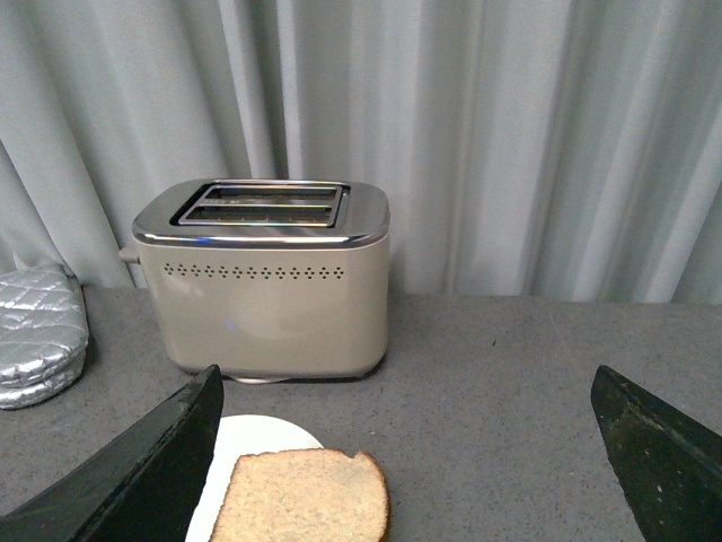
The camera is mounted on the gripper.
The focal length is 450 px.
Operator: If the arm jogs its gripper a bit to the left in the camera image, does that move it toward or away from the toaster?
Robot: toward
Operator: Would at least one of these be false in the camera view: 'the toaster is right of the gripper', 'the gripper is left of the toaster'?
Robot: yes
